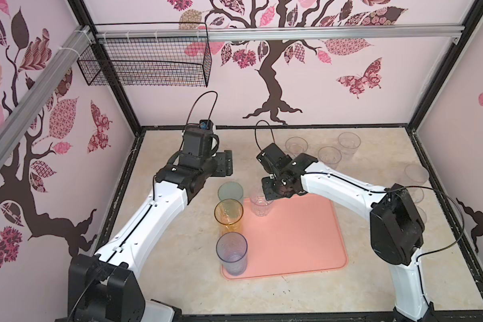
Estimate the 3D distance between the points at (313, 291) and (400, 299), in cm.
25.5
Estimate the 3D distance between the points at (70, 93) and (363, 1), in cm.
91.1
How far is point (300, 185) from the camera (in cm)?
66.6
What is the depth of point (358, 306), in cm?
80.8
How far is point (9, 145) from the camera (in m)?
0.607
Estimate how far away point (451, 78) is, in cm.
104.7
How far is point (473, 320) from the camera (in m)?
0.783
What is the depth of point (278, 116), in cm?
124.3
